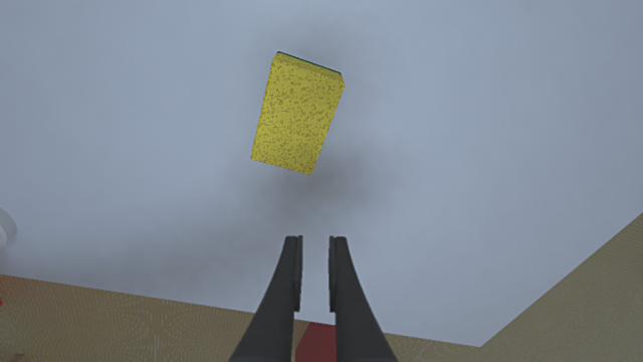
Operator: How far left/right must the TCP travel to sit in line with the sponge?
A. 0.022 m to the left
B. 0.022 m to the right
Robot: A. 0.022 m to the left
Operator: In this image, is the point at (630, 96) less than 0.6 m from the tips of the fingers?
A. Yes
B. No
Robot: A. Yes
Operator: Must the jaws be moved left so they line up with the point at (237, 105)?
A. No
B. Yes
Robot: B. Yes
